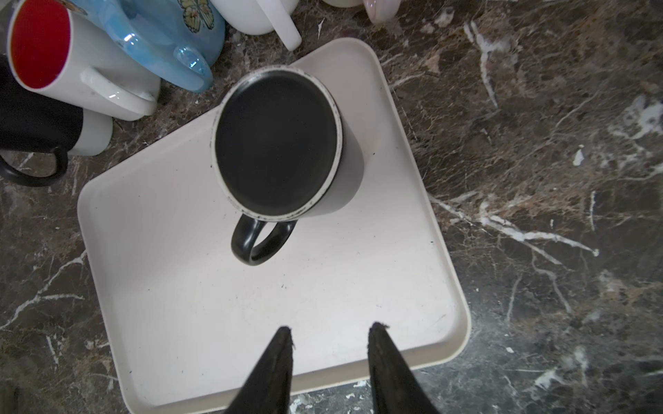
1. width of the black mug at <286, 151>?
78mm
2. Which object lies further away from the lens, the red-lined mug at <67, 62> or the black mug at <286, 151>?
The red-lined mug
